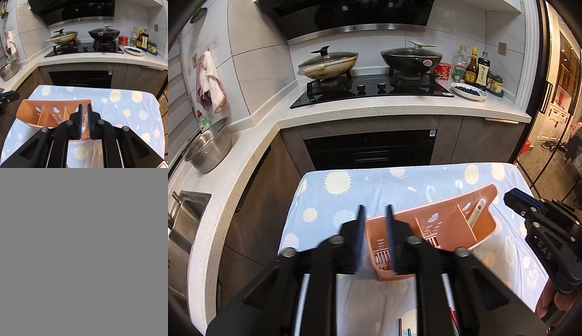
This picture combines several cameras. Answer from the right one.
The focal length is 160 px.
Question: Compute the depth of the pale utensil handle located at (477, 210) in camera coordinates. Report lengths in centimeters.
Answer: About 21 cm.

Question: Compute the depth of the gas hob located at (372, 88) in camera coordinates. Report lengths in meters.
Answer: It's 0.70 m away.

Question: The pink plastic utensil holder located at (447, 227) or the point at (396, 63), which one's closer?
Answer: It looks like the pink plastic utensil holder located at (447, 227) is nearer.

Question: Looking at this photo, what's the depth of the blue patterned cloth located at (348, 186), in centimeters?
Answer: The blue patterned cloth located at (348, 186) sits about 36 cm away.

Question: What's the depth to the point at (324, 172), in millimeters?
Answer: Roughly 381 mm.

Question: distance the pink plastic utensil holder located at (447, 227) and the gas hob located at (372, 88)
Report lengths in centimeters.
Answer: approx 69 cm

